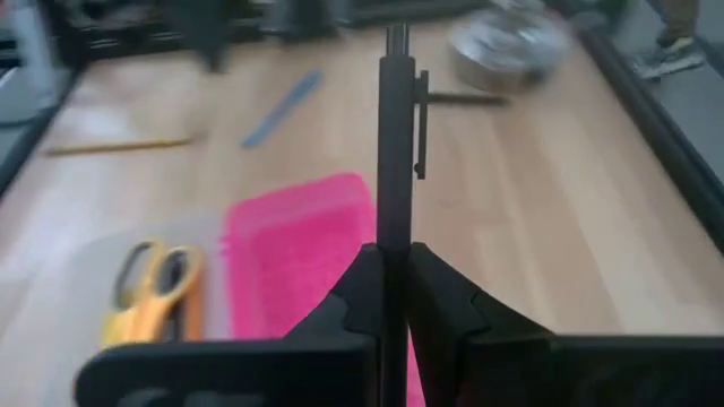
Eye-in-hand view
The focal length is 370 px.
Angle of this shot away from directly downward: 35 deg
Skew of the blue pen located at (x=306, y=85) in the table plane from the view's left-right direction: 61 deg
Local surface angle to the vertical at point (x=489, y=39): 73 deg
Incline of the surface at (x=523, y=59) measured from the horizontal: 18 deg
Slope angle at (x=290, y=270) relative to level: 0 deg
